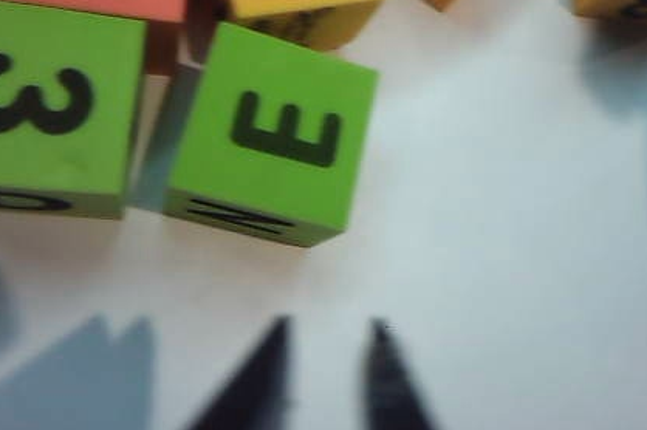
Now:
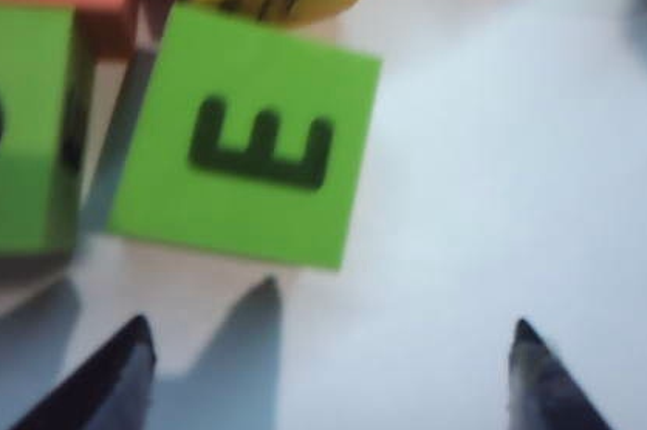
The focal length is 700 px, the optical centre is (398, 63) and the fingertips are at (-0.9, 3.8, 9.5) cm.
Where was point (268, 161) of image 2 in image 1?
[291, 142]
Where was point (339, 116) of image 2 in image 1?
[346, 112]
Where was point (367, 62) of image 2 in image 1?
[368, 72]
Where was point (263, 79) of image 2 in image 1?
[288, 81]
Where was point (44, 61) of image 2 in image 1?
[123, 57]
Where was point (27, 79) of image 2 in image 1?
[110, 69]
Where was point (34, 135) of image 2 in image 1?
[115, 110]
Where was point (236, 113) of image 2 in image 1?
[266, 105]
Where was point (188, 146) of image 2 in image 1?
[229, 127]
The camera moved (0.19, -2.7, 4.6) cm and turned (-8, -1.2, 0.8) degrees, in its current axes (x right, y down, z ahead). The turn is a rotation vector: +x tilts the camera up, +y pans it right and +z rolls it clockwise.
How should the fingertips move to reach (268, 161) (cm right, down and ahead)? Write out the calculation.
Same point in image 1: (291, 142)
Lens distortion: small
Without the rotation = (291, 142) rotated by (8, 1.2, -0.8) degrees = (307, 45)
Shift in y = 45 - 161 = -116 px
Pixels from centre = 45 - 63 = -18 px
Depth = (focal length × move down - pixels from centre × move ahead) / shift = (700 × (-2.7) - (-18) × 4.6) / (-116) = (-1890 - (-82.8)) / (-116) = -1807.2 / (-116) = 15.6 cm
Right of the camera = (x - centre x) × depth / focal length = (268 - 398) × 15.6 / 700 = -2.9 cm
Down from the camera = (y - centre y) × depth / focal length = (161 - 63) × 15.6 / 700 = 2.2 cm
Offset = (right, down, depth) - fingertips = (-2.9, 2.2, 15.6) - (-0.9, 3.8, 9.5) = (-2.0, -1.6, 6.1) cm
Between the fingers? no
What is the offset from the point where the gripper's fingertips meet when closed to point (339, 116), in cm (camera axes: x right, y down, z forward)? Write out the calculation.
Same point in image 1: (346, 112)
Lens distortion: small
Without the rotation = (346, 112) rotated by (8, 1.2, -0.8) degrees = (361, 15)
Shift in y = 15 - 116 = -101 px
Pixels from centre = 15 - 63 = -48 px
Depth = (focal length × move down - pixels from centre × move ahead) / shift = (700 × (-2.7) - (-48) × 4.6) / (-101) = (-1890 - (-220.8)) / (-101) = -1669.2 / (-101) = 16.5 cm
Right of the camera = (x - centre x) × depth / focal length = (339 - 398) × 16.5 / 700 = -1.4 cm
Down from the camera = (y - centre y) × depth / focal length = (116 - 63) × 16.5 / 700 = 1.2 cm
Offset = (right, down, depth) - fingertips = (-1.4, 1.2, 16.5) - (-0.9, 3.8, 9.5) = (-0.5, -2.6, 7.0) cm
Between the fingers? no
